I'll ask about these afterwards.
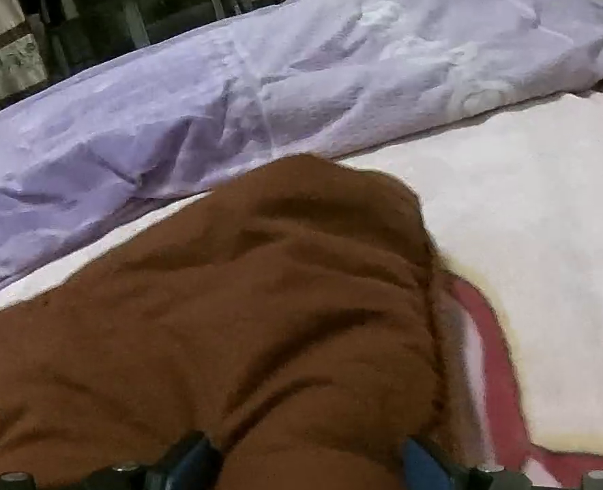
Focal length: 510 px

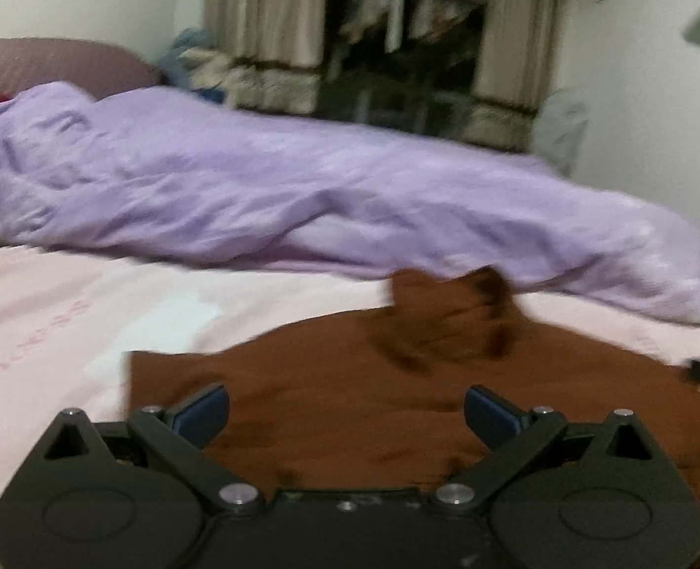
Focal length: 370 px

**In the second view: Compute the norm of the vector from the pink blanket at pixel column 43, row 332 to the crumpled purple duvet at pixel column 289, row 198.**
318 mm

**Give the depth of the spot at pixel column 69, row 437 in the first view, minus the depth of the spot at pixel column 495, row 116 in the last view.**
-1999 mm

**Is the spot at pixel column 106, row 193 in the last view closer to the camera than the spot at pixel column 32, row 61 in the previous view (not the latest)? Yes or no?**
yes

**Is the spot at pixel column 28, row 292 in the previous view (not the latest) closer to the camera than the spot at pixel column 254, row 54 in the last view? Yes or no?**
yes

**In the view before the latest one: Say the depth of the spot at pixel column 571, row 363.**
210 mm

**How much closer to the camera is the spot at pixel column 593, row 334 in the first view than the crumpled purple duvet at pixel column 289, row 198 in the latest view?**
222 mm

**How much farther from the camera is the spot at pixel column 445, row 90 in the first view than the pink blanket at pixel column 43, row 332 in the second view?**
191 mm

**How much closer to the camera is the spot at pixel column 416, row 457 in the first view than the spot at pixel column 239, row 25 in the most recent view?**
1700 mm

